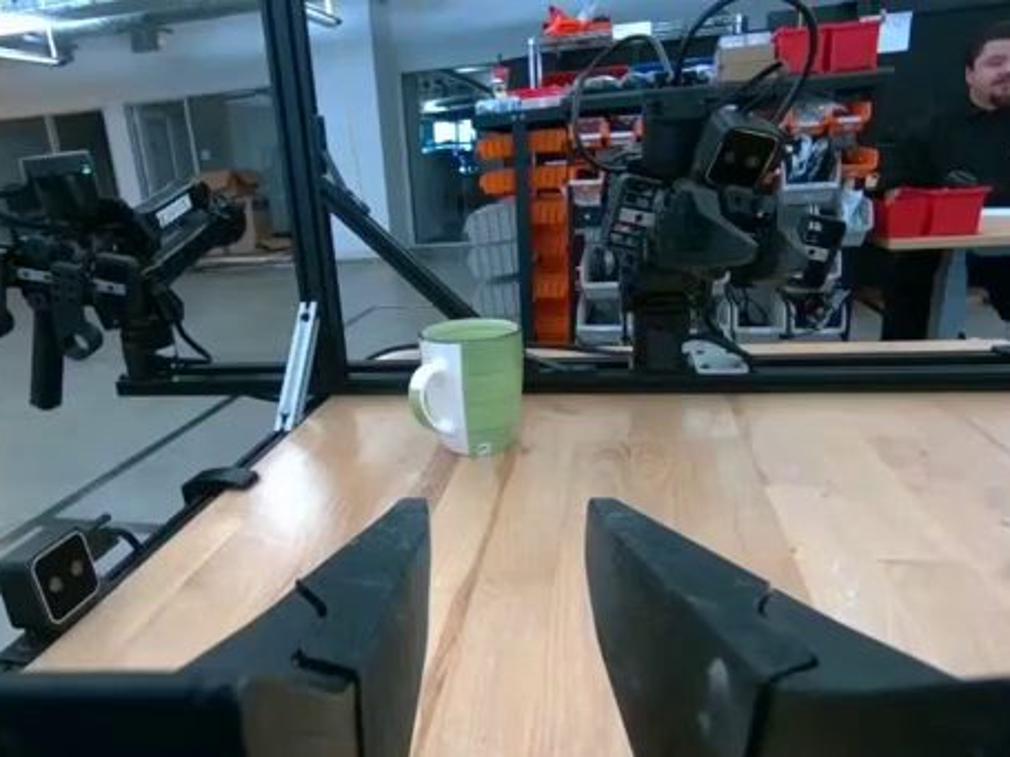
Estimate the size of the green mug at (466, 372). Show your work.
Actual span: about 11.2 cm
Endpoints: (461, 451), (470, 320)
Span in the image = sqrt((470 - 461)^2 + (451 - 320)^2) = 131 px
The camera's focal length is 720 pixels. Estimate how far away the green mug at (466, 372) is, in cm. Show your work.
Distance from the camera = focal length * actual span / span in the image = 720 * 11.2 / 131 = 61.6 cm
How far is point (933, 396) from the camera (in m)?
0.661
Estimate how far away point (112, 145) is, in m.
5.289
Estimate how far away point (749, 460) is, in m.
0.563
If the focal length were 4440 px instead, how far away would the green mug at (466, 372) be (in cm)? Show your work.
Distance from the camera = focal length * actual span / span in the image = 4440 * 11.2 / 131 = 379.6 cm
